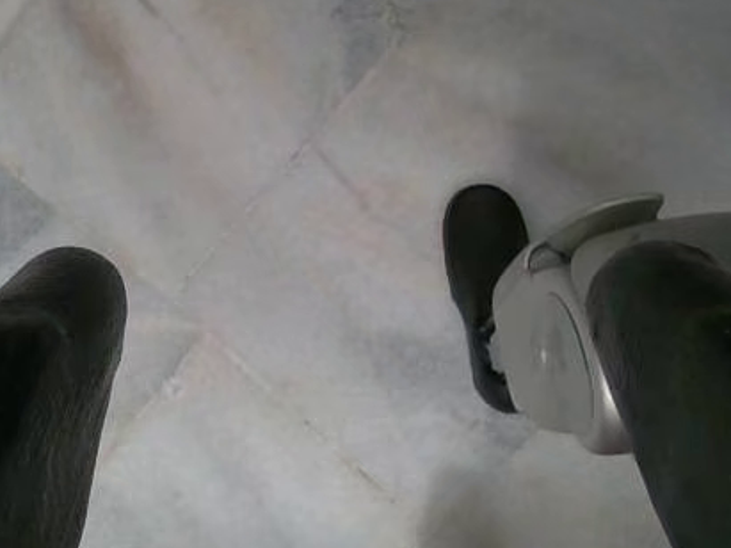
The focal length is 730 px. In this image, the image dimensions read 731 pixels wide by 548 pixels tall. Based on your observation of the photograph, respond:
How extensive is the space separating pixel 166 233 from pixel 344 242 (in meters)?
0.15

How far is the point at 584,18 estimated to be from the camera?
561 mm

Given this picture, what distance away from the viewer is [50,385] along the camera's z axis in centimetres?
6.9

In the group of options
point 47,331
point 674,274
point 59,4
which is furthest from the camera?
point 59,4

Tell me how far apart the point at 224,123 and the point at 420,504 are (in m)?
0.36

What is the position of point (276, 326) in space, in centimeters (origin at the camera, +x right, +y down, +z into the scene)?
(-7.5, 4.4, 60.6)

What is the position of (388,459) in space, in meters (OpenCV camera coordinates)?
(0.019, 0.155, 0.617)

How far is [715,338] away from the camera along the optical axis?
0.08 meters

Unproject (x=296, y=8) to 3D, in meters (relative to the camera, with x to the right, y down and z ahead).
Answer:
(-0.055, -0.212, 0.568)

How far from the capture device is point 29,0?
0.57 metres

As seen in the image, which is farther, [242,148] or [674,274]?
[242,148]

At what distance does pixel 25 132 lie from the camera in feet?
1.93

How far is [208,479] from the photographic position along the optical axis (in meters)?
0.63

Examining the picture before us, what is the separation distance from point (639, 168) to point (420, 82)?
0.595ft

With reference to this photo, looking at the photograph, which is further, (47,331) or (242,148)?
(242,148)

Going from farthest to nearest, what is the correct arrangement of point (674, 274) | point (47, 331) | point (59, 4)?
point (59, 4), point (674, 274), point (47, 331)

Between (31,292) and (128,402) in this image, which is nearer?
(31,292)

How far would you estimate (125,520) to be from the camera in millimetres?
635

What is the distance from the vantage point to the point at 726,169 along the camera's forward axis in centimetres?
57.1

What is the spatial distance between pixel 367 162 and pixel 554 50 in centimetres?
16.7

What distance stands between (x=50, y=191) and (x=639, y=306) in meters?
0.59

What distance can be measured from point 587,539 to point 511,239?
0.848 feet

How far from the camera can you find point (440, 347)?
1.977ft
